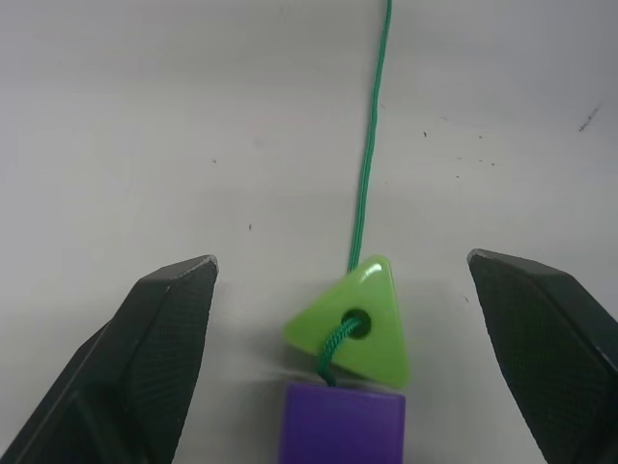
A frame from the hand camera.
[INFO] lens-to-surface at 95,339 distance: 7 cm
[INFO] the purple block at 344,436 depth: 9 cm
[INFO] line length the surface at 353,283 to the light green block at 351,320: 1 cm
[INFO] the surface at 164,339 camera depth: 7 cm
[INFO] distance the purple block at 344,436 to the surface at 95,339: 6 cm
